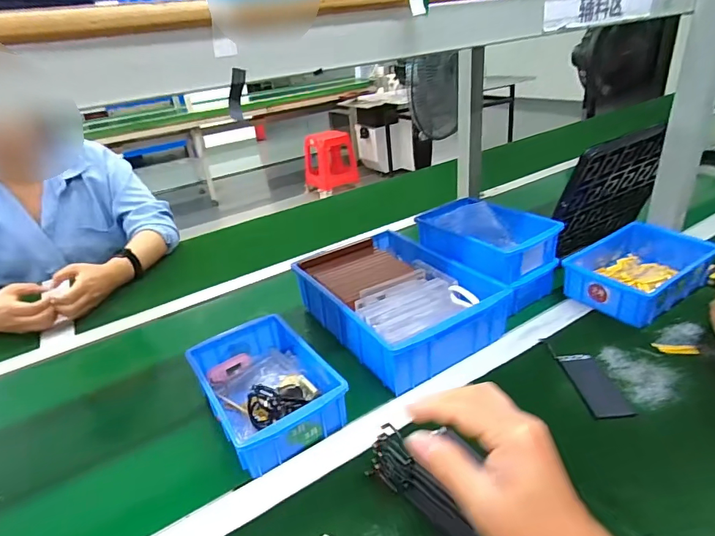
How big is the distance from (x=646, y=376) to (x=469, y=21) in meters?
0.463

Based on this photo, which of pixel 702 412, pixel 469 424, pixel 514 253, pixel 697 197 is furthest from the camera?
pixel 697 197

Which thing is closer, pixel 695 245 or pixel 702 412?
pixel 702 412

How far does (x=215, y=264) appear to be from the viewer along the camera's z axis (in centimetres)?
101.6

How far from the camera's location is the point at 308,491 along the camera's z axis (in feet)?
1.488

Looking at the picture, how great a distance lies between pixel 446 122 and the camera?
5.202ft

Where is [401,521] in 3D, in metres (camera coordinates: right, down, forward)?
(0.041, 0.236, 0.408)

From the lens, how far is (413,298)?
0.614 m

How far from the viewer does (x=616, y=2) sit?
1.654 ft

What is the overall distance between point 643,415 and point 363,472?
0.319 metres

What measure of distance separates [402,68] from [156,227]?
95.4 cm

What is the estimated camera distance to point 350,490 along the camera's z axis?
0.448 metres

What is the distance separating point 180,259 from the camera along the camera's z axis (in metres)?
1.001

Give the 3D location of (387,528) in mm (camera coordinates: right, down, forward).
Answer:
(27, 241, 405)

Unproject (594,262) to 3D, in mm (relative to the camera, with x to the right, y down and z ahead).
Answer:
(399, -10, 741)

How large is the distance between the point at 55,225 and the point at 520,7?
1.002m

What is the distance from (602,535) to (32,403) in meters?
0.955

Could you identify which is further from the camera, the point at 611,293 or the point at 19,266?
the point at 19,266

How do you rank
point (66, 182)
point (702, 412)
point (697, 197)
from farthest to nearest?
point (697, 197) > point (66, 182) > point (702, 412)

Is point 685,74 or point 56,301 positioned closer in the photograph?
point 685,74

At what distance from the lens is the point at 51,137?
109.0 cm

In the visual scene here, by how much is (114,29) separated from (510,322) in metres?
0.612

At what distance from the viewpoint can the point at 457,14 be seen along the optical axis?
0.399 meters
